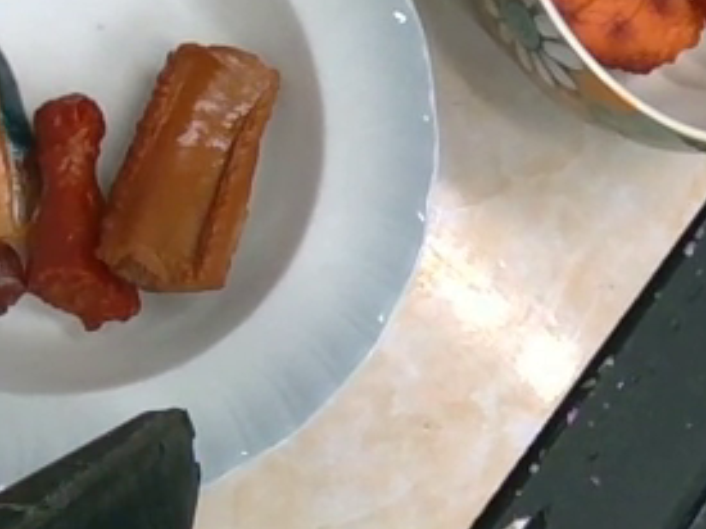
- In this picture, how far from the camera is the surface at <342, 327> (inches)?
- About 12.2in
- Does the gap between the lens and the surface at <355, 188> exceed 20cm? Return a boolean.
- True
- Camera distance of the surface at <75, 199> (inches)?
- About 12.0in
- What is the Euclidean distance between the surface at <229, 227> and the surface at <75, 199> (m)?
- About 0.040m
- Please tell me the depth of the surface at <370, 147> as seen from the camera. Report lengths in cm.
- About 32.0cm
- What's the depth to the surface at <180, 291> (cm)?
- About 30.5cm
